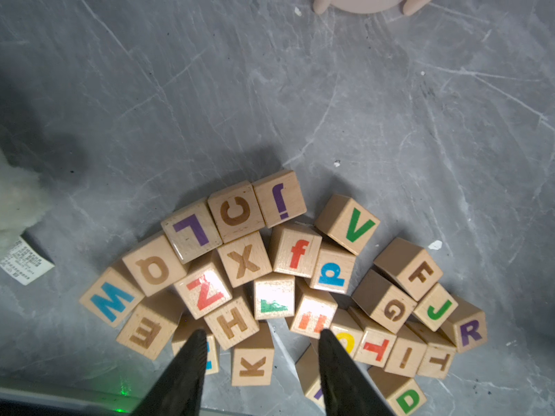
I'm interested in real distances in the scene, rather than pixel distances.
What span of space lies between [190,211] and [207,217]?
1.1 cm

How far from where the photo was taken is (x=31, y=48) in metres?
0.136

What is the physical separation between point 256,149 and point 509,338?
0.317m

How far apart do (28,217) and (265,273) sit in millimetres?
136

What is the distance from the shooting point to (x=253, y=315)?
163 mm

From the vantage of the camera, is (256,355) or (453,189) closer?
(256,355)

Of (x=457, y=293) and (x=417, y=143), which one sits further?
(x=457, y=293)

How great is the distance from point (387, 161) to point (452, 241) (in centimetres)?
9.8

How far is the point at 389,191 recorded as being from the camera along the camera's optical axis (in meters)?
0.199

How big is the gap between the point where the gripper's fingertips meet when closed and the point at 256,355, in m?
0.086

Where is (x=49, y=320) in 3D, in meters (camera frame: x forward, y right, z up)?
(0.162, -0.169, -0.078)

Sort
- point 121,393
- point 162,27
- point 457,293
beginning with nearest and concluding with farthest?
point 162,27
point 121,393
point 457,293

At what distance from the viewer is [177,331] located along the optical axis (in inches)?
6.36

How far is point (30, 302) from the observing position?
158 millimetres

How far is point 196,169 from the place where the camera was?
166 millimetres

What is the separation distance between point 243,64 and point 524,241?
29.8cm

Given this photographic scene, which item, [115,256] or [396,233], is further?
[396,233]

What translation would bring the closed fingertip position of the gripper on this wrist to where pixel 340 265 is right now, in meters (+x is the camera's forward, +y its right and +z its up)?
(0.074, 0.049, 0.012)

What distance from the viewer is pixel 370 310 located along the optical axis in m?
0.183

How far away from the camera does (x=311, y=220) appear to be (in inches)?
7.46

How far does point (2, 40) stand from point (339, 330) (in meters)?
0.284

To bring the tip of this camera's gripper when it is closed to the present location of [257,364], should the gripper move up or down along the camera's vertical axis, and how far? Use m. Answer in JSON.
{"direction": "down", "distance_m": 0.055}

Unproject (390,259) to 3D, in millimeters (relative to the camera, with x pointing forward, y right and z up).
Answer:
(194, 91, -39)

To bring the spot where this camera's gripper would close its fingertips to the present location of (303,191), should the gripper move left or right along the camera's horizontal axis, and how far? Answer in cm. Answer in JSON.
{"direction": "right", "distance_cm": 2.4}

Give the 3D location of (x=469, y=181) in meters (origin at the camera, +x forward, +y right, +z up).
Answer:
(0.213, 0.168, 0.022)

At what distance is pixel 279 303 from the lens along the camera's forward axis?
0.163 metres

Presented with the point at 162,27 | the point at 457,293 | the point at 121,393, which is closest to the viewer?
the point at 162,27
